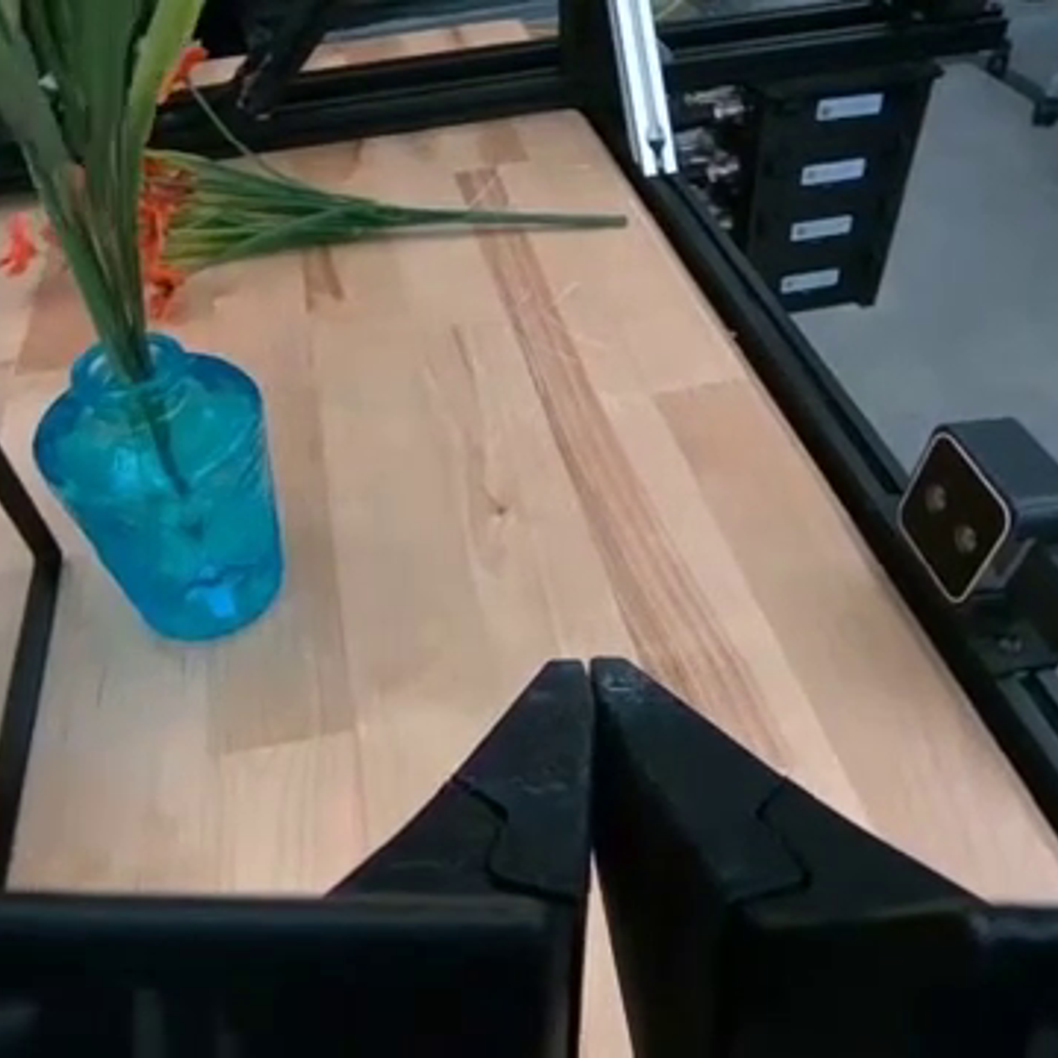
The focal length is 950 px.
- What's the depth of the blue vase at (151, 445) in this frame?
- 0.282 metres
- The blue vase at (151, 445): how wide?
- 0.063 metres
